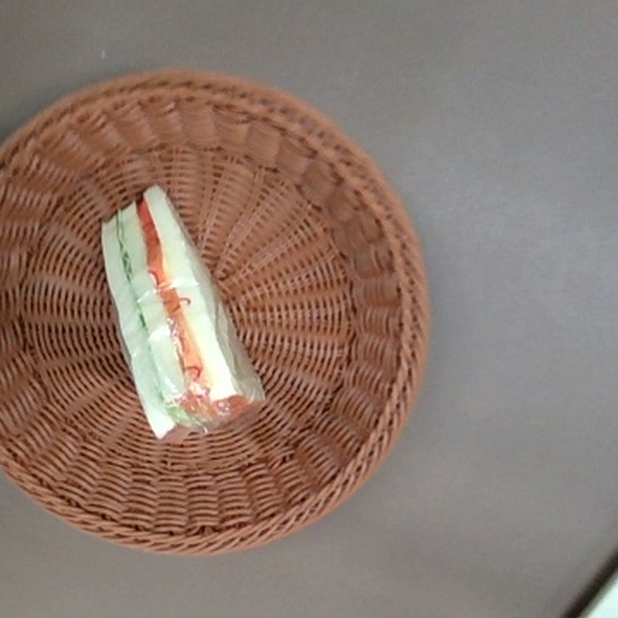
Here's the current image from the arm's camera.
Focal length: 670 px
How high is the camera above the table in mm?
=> 447 millimetres
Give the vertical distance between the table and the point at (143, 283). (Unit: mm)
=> 79 millimetres
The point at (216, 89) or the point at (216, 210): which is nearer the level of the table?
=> The point at (216, 210)
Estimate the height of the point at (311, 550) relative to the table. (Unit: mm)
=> 0 millimetres
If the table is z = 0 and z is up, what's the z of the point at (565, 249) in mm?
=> 0 millimetres
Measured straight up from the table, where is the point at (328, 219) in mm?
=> 15 millimetres
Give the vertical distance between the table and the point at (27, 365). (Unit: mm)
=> 16 millimetres
